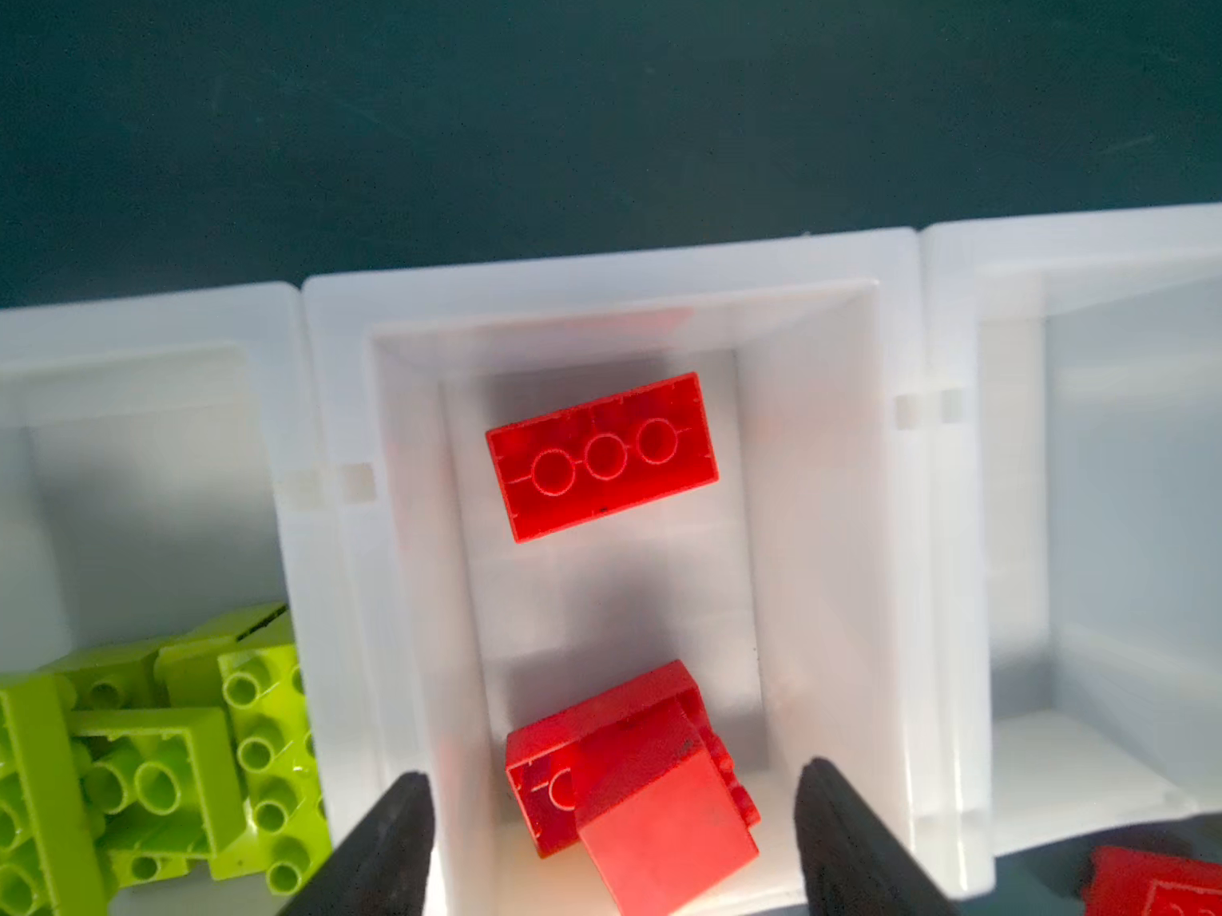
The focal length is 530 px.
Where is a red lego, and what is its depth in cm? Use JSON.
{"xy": [619, 451], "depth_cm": 15.3}
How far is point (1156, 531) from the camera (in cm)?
16.8
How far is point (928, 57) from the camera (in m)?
0.19
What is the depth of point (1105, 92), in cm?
19.5
